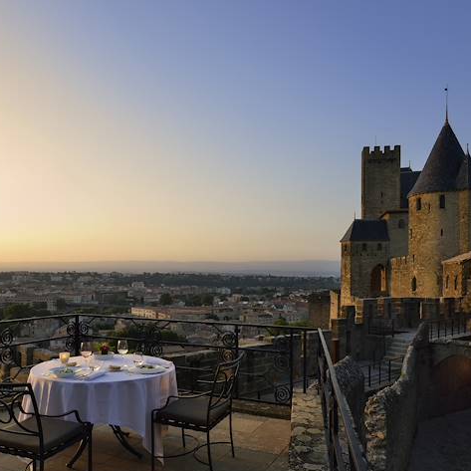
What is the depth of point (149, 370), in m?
3.795
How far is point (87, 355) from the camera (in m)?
6.430
